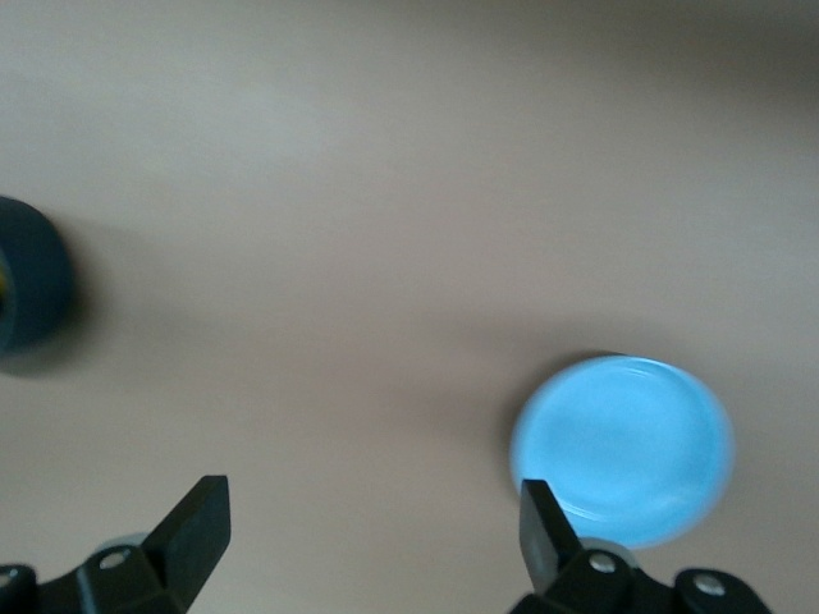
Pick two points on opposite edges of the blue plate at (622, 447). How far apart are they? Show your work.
Actual size ≈ 20.2 cm
Opposite edges: (540, 387), (708, 507)
Size in pixels = √((708 - 540)² + (507 - 387)²) = 206 px
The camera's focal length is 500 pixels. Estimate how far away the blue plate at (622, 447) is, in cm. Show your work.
Depth = focal length · actual size / size in pixels = 500 · 20.2 / 206 = 49.0 cm
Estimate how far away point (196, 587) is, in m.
0.127
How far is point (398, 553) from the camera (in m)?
0.530
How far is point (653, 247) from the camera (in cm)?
46.4
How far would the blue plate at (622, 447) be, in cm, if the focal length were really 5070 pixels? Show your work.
Depth = focal length · actual size / size in pixels = 5070 · 20.2 / 206 = 497.2 cm
